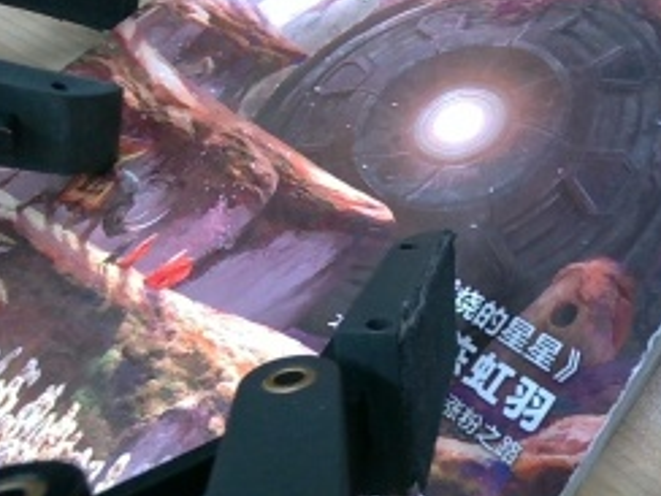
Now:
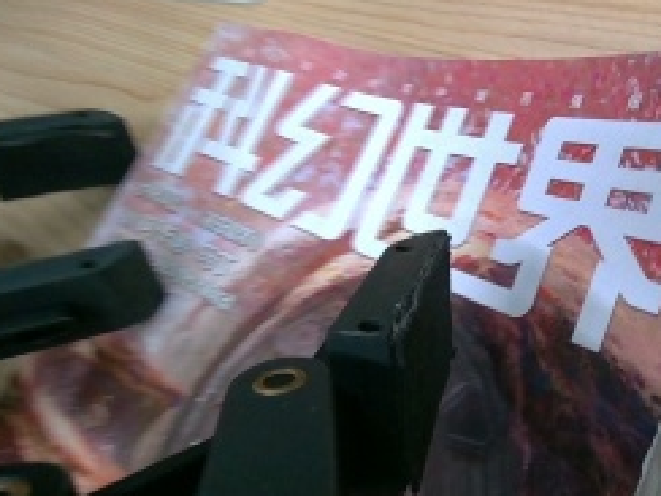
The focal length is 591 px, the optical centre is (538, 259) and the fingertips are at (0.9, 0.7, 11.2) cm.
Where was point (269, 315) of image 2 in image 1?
[411, 6]
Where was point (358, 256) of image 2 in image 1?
out of view
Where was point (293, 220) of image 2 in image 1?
out of view
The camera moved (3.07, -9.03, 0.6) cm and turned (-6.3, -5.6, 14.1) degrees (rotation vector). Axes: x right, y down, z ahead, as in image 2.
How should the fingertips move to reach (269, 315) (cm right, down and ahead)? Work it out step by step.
Match in image 1: (411, 6)
Lens distortion: small
With the camera's turn undone = (411, 6) rotated by (6.3, 5.6, -14.1) degrees = (398, -34)
Disparity in y = -34 - 315 = -349 px
Pixels from centre = -34 - 259 = -293 px
Depth = (focal length · move down - pixels from centre · move ahead) / disparity = (591 · (-9.03) - (-293) · 0.6) / (-349) = (-5336.73 - (-175.8)) / (-349) = -5160.93 / (-349) = 14.8 cm
Right of the camera = (x - centre x) · depth / focal length = (269 - 538) · 14.8 / 591 = -6.7 cm
Down from the camera = (y - centre y) · depth / focal length = (315 - 259) · 14.8 / 591 = 1.4 cm
Offset = (right, down, depth) - fingertips = (-6.7, 1.4, 14.8) - (0.9, 0.7, 11.2) = (-7.6, 0.7, 3.6) cm
Between the fingers? no
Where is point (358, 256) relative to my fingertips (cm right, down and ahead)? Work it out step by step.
Match in image 1: out of view, so can't triangulate
Estimated depth ≈ 14.0 cm
Right of the camera = (x - centre x) · depth / focal length = (358 - 538) · 14.0 / 591 = -4.3 cm
Down from the camera = (y - centre y) · depth / focal length = (256 - 259) · 14.0 / 591 = -0.1 cm
Offset = (right, down, depth) - fingertips = (-4.3, -0.1, 14.0) - (0.9, 0.7, 11.2) = (-5.2, -0.8, 2.8) cm
Between the fingers? no
